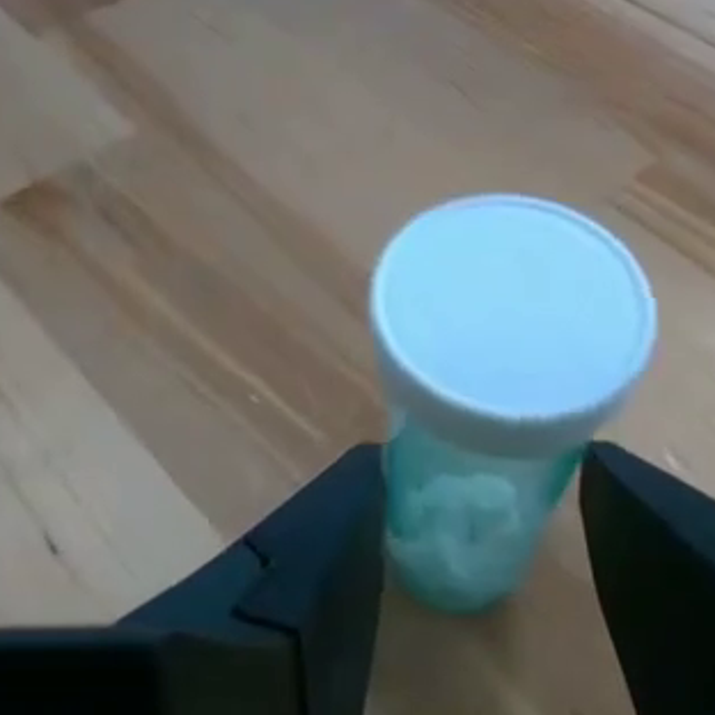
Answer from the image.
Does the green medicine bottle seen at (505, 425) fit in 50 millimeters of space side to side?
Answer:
Yes.
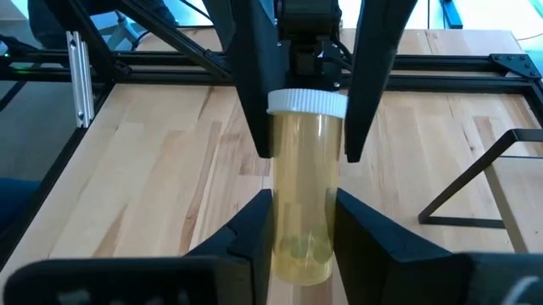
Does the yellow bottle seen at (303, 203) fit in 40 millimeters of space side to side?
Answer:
Yes.
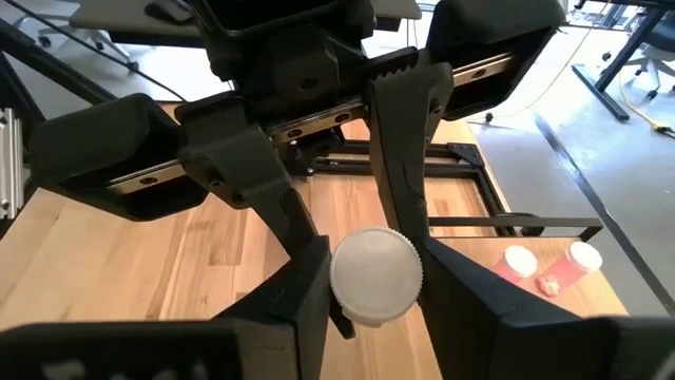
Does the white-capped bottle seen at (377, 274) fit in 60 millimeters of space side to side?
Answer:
Yes.
